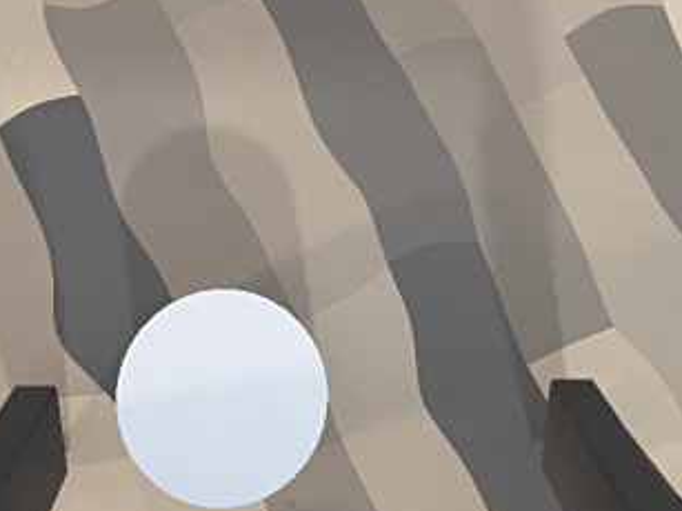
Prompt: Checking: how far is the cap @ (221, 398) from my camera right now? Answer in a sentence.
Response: It's about 13.3 cm away.

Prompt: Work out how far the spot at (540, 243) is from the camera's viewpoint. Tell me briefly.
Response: 16.4 cm.

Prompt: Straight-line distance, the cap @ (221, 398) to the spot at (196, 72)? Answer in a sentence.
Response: My estimate is 7.4 cm.

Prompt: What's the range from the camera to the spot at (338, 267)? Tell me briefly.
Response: About 16.1 cm.

